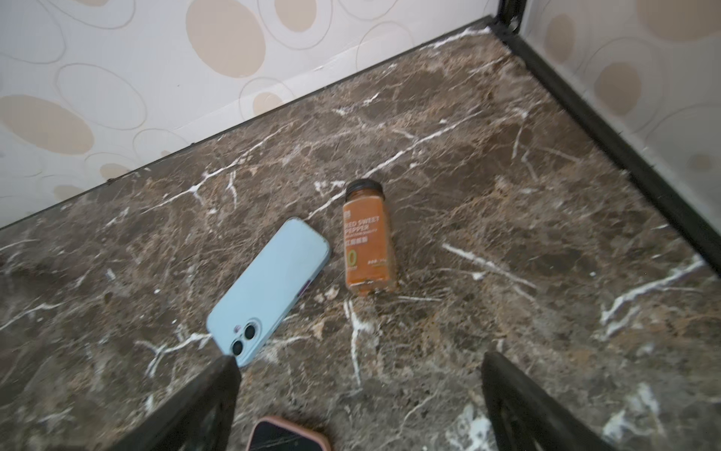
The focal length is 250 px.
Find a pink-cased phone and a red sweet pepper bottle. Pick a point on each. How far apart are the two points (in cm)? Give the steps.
Pink-cased phone: at (288, 434), depth ≈ 21.1 cm
Red sweet pepper bottle: at (366, 241), depth ≈ 23.0 cm
Offset in the image plane ≈ 16.4 cm
Depth offset = 23.0 - 21.1 = 1.9 cm
Total distance = √(offset in the image plane² + depth offset²) = √(16.4² + 1.9²) = 16.5 cm
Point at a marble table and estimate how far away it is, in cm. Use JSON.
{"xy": [507, 195], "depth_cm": 25.9}
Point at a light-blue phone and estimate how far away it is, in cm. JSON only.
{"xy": [269, 290], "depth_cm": 27.4}
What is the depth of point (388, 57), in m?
0.436
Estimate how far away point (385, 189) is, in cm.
30.1
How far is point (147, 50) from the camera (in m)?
0.364
